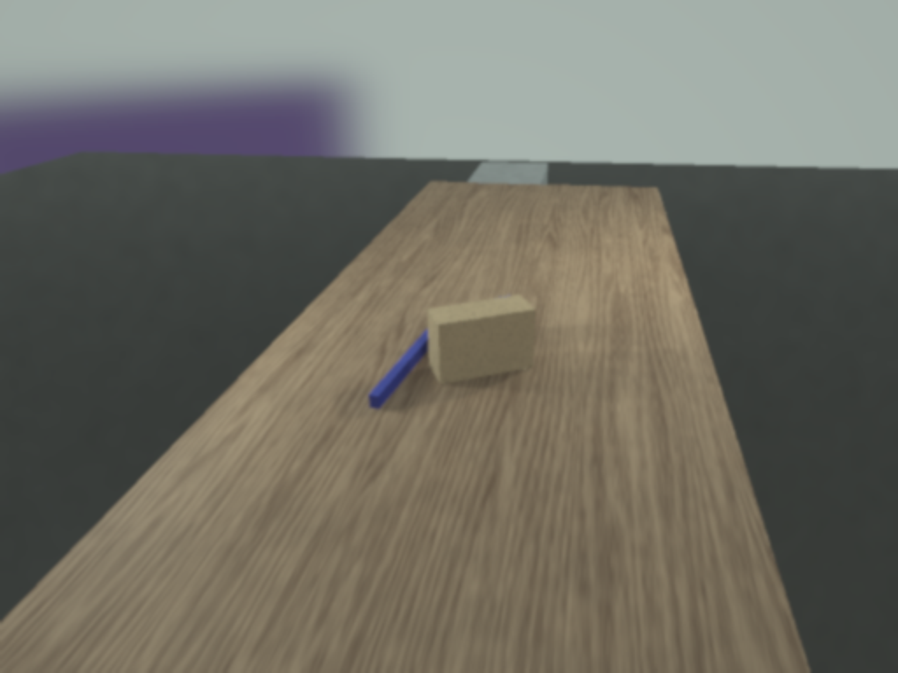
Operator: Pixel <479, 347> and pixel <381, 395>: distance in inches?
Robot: 5.5in
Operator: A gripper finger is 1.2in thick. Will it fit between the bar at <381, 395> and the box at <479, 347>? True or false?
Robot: false
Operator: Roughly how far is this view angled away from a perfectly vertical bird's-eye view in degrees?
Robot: 63 deg
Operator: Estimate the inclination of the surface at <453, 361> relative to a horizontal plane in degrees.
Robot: 90 deg
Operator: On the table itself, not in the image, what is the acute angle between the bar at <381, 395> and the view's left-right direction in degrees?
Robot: 69 deg
